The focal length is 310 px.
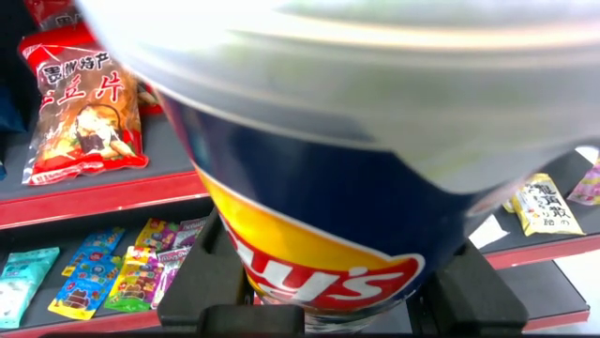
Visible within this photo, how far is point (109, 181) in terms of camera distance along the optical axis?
0.435 meters

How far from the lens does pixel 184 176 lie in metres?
0.428

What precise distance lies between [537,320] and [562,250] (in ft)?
1.294

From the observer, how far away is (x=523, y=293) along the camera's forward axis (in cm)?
104.8

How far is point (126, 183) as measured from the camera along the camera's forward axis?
16.98 inches

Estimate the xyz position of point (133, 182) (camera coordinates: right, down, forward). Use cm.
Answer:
(-23.8, 1.0, 43.1)

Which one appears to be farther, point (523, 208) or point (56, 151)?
point (523, 208)

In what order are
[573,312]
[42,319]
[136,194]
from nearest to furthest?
[136,194]
[42,319]
[573,312]

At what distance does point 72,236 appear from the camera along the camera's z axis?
34.58 inches

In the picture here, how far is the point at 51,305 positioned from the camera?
2.454ft

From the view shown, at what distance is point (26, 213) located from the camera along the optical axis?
444 mm

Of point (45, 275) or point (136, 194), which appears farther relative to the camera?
point (45, 275)

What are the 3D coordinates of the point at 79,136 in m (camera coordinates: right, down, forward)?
(-0.326, -0.057, 0.443)

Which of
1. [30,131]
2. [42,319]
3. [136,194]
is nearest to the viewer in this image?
[136,194]

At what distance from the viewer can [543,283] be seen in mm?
1086

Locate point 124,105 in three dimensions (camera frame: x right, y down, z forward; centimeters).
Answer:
(-27.1, -10.7, 46.3)

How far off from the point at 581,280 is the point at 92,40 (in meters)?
1.735

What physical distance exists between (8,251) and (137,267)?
1.416ft

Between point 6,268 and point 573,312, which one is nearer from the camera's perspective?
point 6,268

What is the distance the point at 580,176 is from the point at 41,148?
1.162m

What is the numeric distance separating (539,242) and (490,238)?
116 millimetres

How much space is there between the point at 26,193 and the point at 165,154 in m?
0.206

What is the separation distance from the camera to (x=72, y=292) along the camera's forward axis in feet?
2.456
